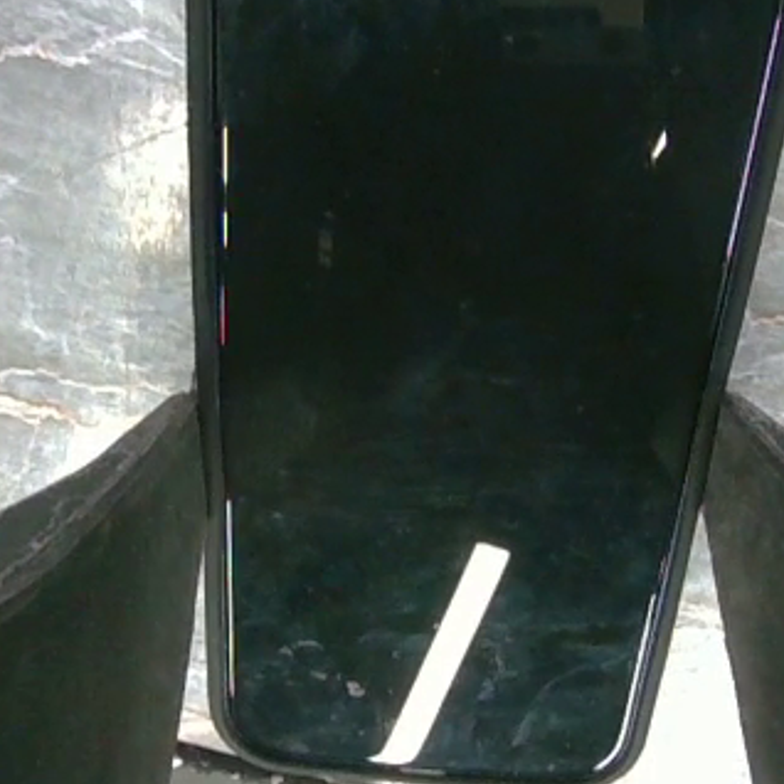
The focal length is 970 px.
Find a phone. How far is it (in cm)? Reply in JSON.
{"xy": [494, 77], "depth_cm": 12.4}
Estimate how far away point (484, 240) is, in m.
0.133
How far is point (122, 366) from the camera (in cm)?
14.9
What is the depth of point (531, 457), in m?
0.147
